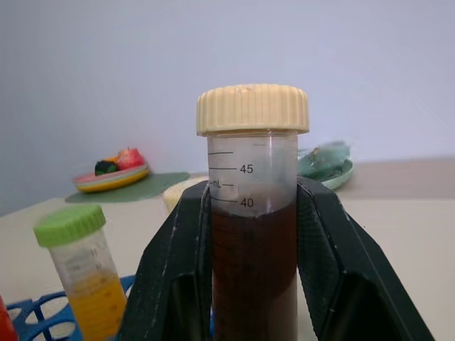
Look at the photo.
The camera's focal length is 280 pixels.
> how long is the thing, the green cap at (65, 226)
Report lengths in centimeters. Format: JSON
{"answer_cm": 3.5}
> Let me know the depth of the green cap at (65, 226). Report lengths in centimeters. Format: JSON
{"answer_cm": 14.2}
